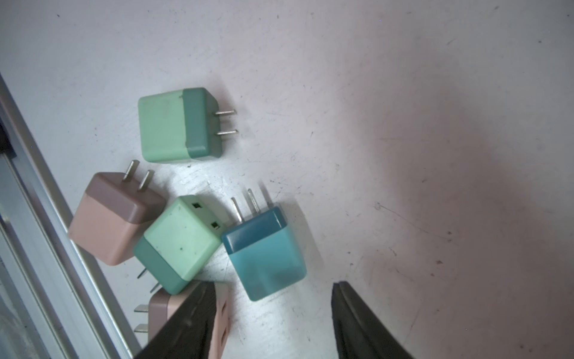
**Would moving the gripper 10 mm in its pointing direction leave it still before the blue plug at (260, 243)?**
yes

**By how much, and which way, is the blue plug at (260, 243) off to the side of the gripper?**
0.012 m to the left

